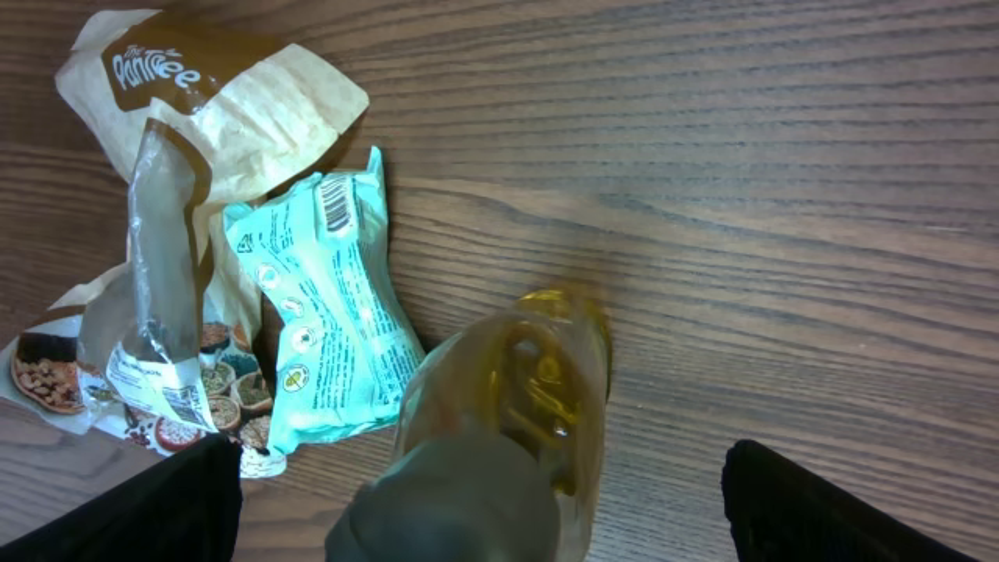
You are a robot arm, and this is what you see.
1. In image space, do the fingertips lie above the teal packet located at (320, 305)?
No.
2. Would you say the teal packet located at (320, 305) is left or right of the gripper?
Left.
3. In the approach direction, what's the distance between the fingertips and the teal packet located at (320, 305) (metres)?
0.13 metres.
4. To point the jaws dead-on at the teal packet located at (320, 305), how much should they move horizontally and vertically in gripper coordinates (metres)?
0.08 metres to the left and 0.03 metres down.
